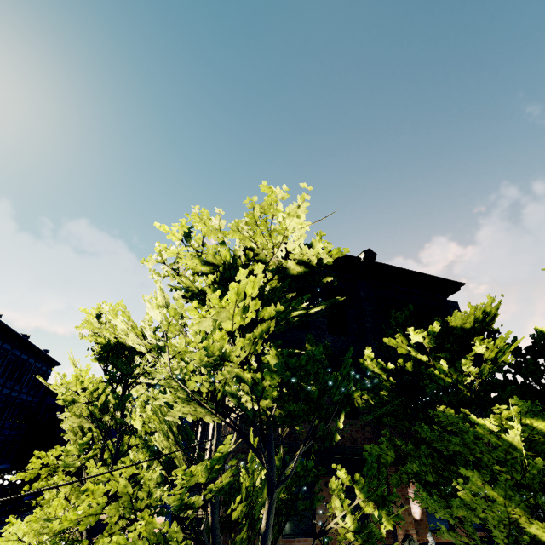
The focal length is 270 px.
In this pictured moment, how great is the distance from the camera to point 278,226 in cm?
465

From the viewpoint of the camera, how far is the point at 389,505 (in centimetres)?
473

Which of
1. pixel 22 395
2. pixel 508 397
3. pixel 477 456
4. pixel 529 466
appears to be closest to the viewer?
pixel 529 466

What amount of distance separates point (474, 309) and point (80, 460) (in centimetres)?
1339

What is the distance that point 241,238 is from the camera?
4.96m

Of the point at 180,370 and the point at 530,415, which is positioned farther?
the point at 530,415

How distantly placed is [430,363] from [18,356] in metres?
32.4

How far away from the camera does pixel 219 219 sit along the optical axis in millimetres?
4871

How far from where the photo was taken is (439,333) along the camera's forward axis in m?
7.83

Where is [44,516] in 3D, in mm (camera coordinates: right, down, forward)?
(-5721, 6127, 6844)

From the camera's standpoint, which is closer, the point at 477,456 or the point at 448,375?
the point at 477,456

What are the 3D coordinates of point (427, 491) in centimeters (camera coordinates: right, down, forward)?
(371, 524, 651)

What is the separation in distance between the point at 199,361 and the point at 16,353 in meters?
31.0

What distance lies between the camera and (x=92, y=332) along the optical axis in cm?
1214

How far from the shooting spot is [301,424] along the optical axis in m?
5.52

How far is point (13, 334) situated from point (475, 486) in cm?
3056

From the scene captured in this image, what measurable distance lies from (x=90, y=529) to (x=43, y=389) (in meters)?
30.7

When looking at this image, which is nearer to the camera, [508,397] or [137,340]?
[508,397]

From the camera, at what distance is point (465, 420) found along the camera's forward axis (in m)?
6.07

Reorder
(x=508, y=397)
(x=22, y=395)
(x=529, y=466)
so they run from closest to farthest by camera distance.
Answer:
(x=529, y=466)
(x=508, y=397)
(x=22, y=395)

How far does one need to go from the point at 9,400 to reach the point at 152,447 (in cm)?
2881

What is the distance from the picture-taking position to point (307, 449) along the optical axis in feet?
27.9

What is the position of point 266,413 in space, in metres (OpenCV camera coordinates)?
(-0.09, 1.90, 3.66)
